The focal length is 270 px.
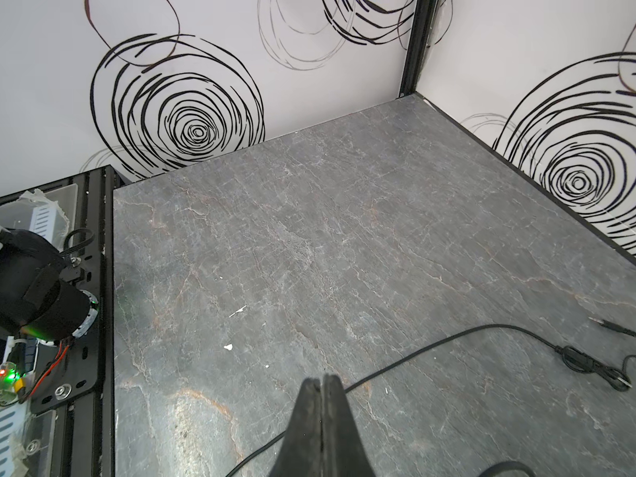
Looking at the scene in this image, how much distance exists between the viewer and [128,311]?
37.4cm

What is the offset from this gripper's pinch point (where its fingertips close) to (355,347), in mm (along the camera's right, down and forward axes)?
(48, 79, 242)

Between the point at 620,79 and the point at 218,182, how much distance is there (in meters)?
0.648

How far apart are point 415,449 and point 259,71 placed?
632 mm

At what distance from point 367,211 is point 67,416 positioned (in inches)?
18.32

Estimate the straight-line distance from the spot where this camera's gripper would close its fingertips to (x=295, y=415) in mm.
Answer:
23

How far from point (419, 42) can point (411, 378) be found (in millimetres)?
682

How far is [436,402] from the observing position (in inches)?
11.85

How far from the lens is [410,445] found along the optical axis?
0.919 ft

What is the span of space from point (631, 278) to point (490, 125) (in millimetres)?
345

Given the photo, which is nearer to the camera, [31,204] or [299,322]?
[299,322]

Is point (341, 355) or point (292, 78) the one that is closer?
point (341, 355)

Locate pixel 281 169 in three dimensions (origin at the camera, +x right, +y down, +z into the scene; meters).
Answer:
(-0.072, -0.127, 0.526)

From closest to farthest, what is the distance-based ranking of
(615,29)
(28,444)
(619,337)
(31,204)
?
(28,444) < (619,337) < (615,29) < (31,204)

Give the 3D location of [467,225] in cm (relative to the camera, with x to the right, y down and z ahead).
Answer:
(24.5, -1.9, 43.5)

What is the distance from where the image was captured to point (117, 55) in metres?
0.439

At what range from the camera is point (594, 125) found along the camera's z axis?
0.418m

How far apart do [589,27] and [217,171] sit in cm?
63.9

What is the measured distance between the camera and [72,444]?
29.4cm

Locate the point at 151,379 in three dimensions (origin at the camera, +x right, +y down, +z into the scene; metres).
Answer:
(-0.201, 0.159, 0.325)

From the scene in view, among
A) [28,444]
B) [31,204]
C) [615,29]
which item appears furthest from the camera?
[31,204]

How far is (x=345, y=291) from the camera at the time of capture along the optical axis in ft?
1.241

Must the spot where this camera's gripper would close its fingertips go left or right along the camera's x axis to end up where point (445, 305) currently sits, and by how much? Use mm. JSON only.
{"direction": "right", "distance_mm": 174}

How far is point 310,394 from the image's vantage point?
0.269 ft

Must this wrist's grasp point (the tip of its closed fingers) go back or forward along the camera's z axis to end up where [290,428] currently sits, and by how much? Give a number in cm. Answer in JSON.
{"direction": "back", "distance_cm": 2.6}

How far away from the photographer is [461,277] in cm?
38.4
